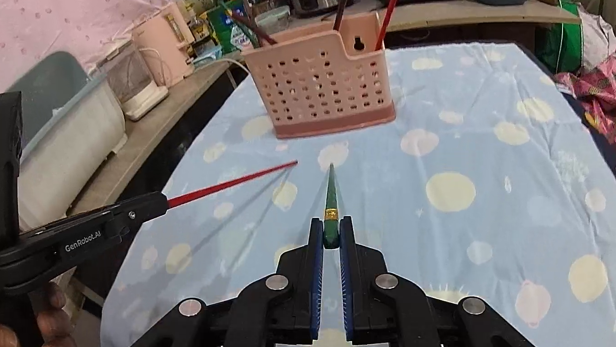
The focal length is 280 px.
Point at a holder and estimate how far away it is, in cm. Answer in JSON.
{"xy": [322, 84], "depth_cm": 36.0}
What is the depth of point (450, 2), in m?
0.748
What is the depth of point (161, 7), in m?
0.918
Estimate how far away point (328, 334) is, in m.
0.202
